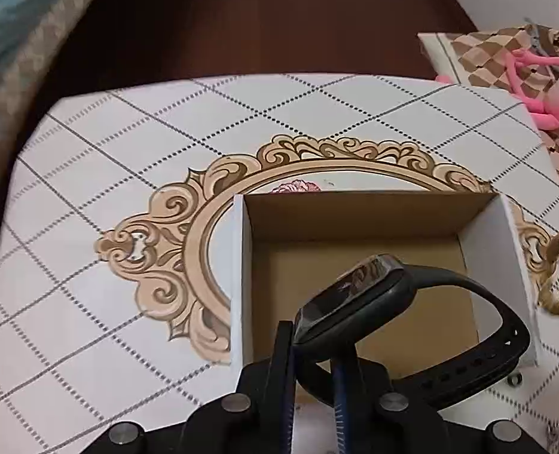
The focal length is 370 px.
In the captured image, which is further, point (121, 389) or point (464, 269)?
point (464, 269)

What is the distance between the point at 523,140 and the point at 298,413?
0.350 metres

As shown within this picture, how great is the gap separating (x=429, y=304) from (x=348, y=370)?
7.32 inches

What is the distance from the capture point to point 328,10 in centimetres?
112.2

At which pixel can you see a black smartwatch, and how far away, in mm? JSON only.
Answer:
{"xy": [356, 293], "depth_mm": 101}

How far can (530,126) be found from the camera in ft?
1.104

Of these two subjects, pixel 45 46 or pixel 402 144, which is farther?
pixel 45 46

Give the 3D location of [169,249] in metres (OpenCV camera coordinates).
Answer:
(-0.085, 0.017, 0.274)

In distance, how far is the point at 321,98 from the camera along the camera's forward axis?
0.339m

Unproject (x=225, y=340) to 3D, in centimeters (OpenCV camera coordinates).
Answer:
(-3.9, 7.9, 24.6)

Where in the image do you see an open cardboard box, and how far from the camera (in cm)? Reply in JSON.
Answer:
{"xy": [500, 236], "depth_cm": 21.6}

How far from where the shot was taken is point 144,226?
0.926ft

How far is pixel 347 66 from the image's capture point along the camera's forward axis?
0.995 metres

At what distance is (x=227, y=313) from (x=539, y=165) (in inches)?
13.40

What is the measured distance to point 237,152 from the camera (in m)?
0.311

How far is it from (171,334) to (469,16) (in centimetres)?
135.5

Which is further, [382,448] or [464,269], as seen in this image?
[464,269]

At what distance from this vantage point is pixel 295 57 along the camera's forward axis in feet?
3.297

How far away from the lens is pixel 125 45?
1.040 metres
